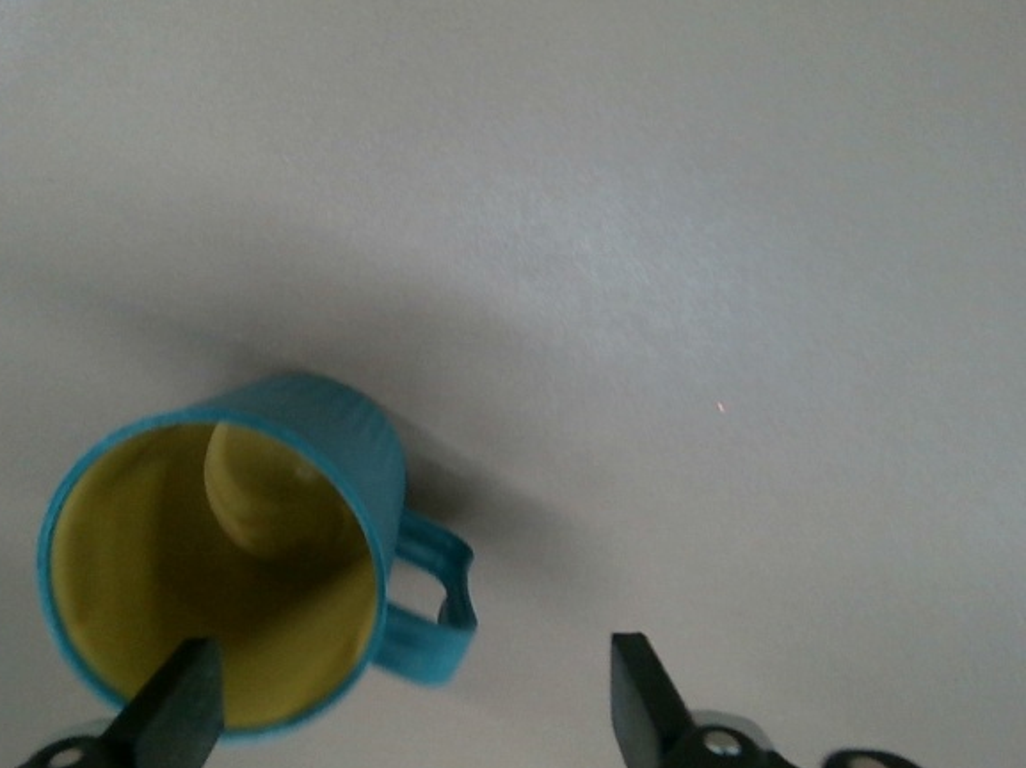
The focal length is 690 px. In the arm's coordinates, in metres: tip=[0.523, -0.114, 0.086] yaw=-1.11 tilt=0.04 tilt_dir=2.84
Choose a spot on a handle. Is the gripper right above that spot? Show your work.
Handle: at (424, 649)
Where the gripper would land: (433, 543)
Error right in the picture ≈ -0.001 m
Error up in the picture ≈ -0.017 m
Picture right, in the arm's axes = (cos(yaw), sin(yaw)) = (cos(-1.11), sin(-1.11)) = (0.445, -0.896)
Picture up, in the arm's axes = (-sin(yaw), cos(yaw)) = (0.896, 0.445)
Move = error right × picture right + error up × picture up = -0.001 × (0.445, -0.896) + (-0.017) × (0.896, 0.445) = (-0.016, -0.007) m
Goal = tip + move = (0.523, -0.114) + (-0.016, -0.007) = (0.507, -0.121) m
Length of the move = √((-0.016)² + (-0.007)²) = 0.017 m
Lined up (within 0.02 m)? 0.017 < 0.02, so yes
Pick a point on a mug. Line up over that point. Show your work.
Mug: at (240, 520)
Where the gripper would land: (433, 543)
Error right in the picture ≈ -0.070 m
Error up in the picture ≈ 0.005 m
Picture right, in the arm's axes = (cos(yaw), sin(yaw)) = (cos(-1.11), sin(-1.11)) = (0.445, -0.896)
Picture up, in the arm's axes = (-sin(yaw), cos(yaw)) = (0.896, 0.445)
Move = error right × picture right + error up × picture up = -0.070 × (0.445, -0.896) + 0.005 × (0.896, 0.445) = (-0.027, 0.065) m
Goal = tip + move = (0.523, -0.114) + (-0.027, 0.065) = (0.496, -0.049) m
Length of the move = √((-0.027)² + 0.065²) = 0.070 m
Already lined up (within 0.02 m)? 0.070 ≥ 0.02, so no
